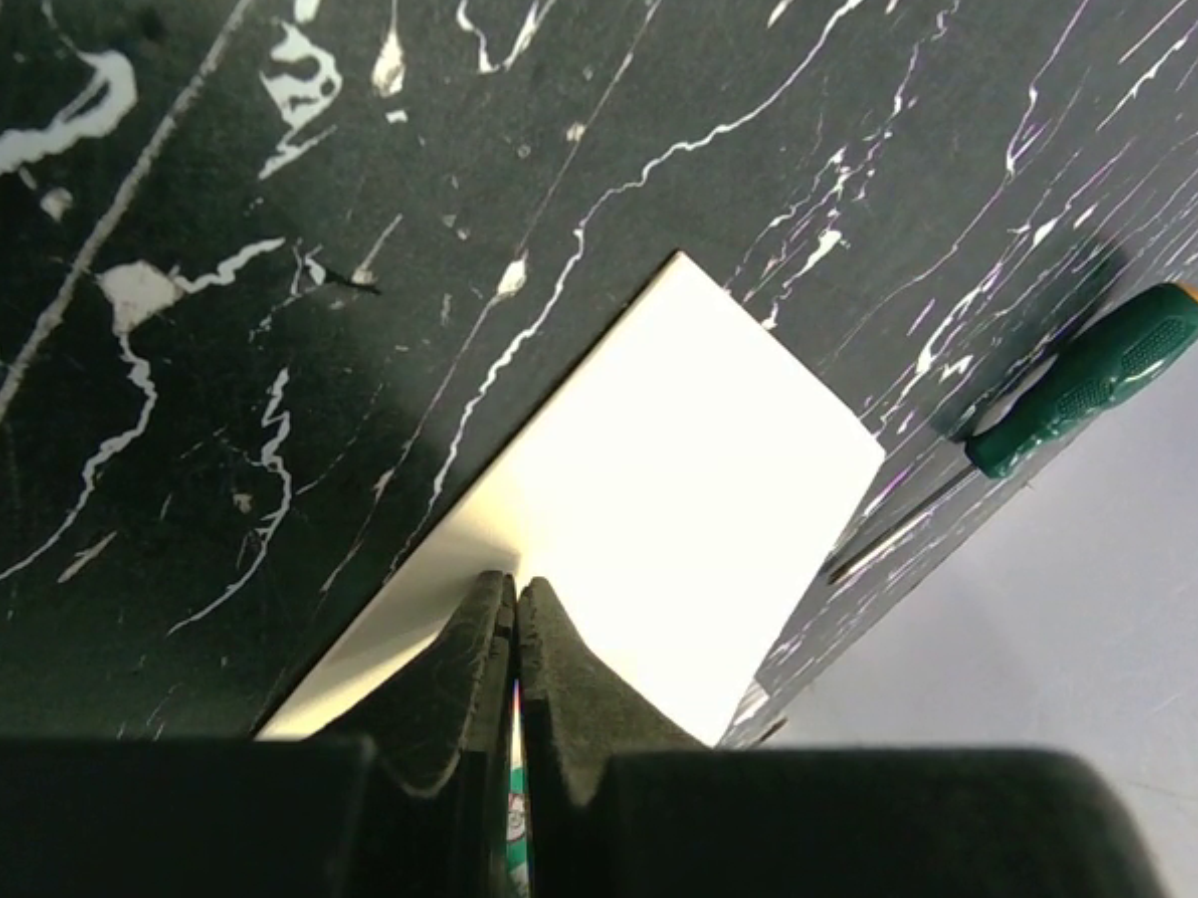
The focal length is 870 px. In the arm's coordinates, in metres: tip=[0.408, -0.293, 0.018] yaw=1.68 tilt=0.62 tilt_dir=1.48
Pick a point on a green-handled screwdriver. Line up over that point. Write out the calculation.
Green-handled screwdriver: pixel (1134, 340)
Where the gripper would land: (502, 572)
Error right in the image ≈ 0.246 m
Error up in the image ≈ -0.084 m (as if seen from straight overhead; perspective puts the point's pixel above the landing spot)
Image right, in the arm's axes = (cos(yaw), sin(yaw)) = (cos(1.68), sin(1.68)) = (-0.109, 0.994)
Image up, in the arm's axes = (-sin(yaw), cos(yaw)) = (-0.994, -0.109)
Move = error right · image right + error up · image up = 0.246 · (-0.109, 0.994) + (-0.084) · (-0.994, -0.109) = (0.057, 0.254) m
New position = tip + move = (0.408, -0.293) + (0.057, 0.254) = (0.465, -0.039) m
Length of the move = √(0.057² + 0.254²) = 0.260 m
Lined up to begin with (within 0.02 m)? 0.260 ≥ 0.02, so no
